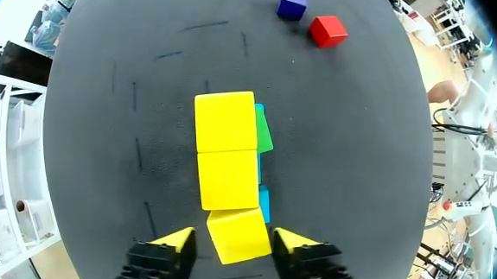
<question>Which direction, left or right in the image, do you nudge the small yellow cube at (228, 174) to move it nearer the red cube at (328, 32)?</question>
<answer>Right.</answer>
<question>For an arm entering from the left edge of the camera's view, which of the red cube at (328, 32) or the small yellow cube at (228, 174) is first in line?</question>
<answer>The small yellow cube.</answer>
